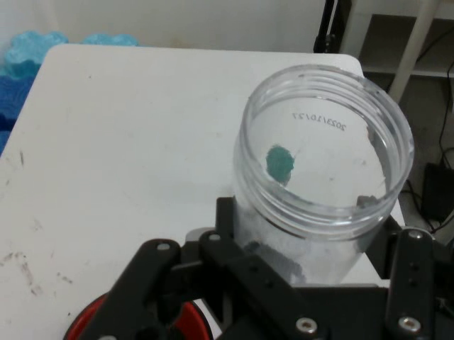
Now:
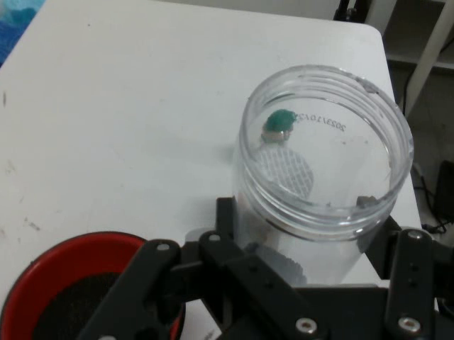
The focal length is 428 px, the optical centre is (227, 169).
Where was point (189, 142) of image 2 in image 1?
[197, 184]
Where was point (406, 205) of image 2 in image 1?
hidden
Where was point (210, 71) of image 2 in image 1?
[208, 114]
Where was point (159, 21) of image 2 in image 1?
[155, 68]
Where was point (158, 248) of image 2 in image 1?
on the gripper
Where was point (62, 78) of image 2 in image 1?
[72, 133]
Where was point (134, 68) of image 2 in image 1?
[138, 117]
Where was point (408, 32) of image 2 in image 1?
[383, 44]
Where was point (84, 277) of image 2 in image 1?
hidden
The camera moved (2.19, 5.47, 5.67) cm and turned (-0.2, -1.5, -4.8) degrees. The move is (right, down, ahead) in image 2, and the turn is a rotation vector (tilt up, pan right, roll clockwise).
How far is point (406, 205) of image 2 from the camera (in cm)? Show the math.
Match in image 1: hidden, so can't triangulate
Depth: about 53.4 cm
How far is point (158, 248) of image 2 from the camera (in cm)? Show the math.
Match in image 1: it moves with the camera, so can't triangulate
Depth: about 13.9 cm
